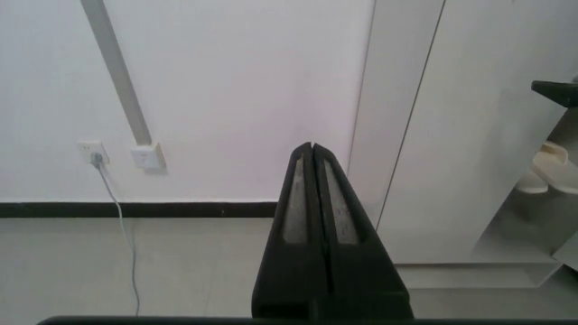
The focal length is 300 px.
1. How far is pixel (192,213) from me, looking through this camera? Use cm.
Roughly 78.1 cm.
2. For pixel (479,108) and pixel (150,19), whose distance to the camera is larger?
Pixel (150,19).
3. Which is farther from the spot the photo was taken from, pixel (414,273) or pixel (219,53)?
Pixel (414,273).
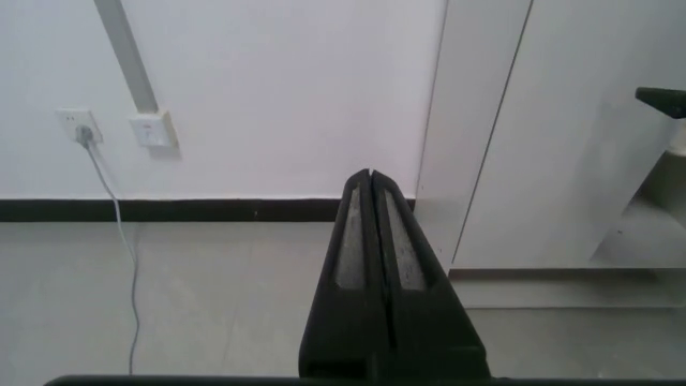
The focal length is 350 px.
4. How far is pixel (492,103) from me, looking through this camera? Use cm.
Roughly 34.7 cm.
5. For pixel (485,277) and pixel (511,221), whose distance to the camera is larger?
Pixel (485,277).
6. Which is farther from the spot the photo was taken from, pixel (21,184) or pixel (538,71)?
Pixel (21,184).
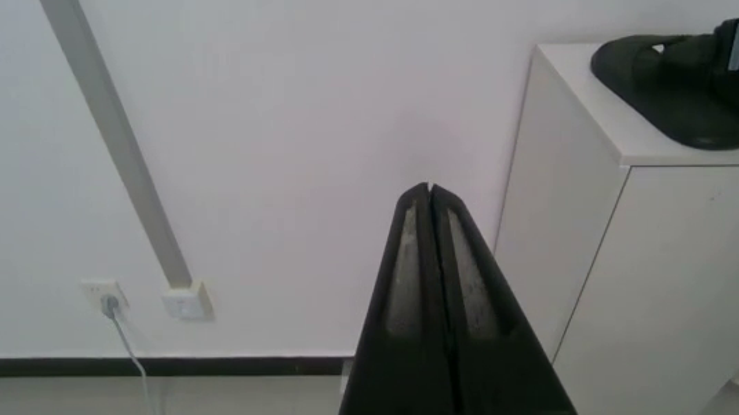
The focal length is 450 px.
7. How far is pixel (281,193) from me, looking through this camera? Use cm.
Roughly 58.9 cm.
8. For pixel (626,259) and pixel (124,17), whose distance to the camera is larger?
Pixel (124,17).
9. Which is farther from the spot the photo was taken from, pixel (200,330) or pixel (385,199)?
Pixel (200,330).
